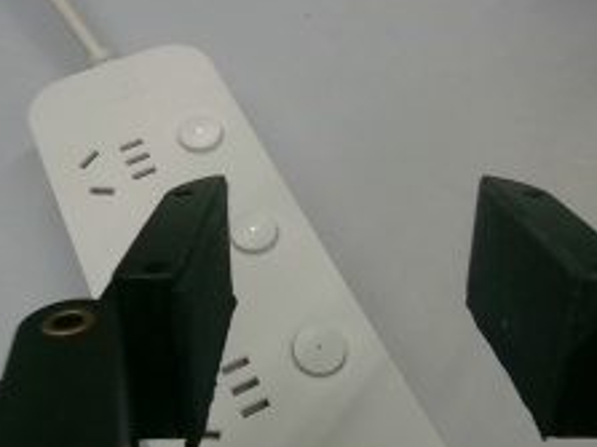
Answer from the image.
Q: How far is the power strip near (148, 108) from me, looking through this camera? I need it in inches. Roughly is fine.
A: Around 8 in
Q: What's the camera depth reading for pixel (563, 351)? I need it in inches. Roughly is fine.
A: Around 3 in
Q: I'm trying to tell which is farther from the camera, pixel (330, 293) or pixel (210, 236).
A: Pixel (330, 293)
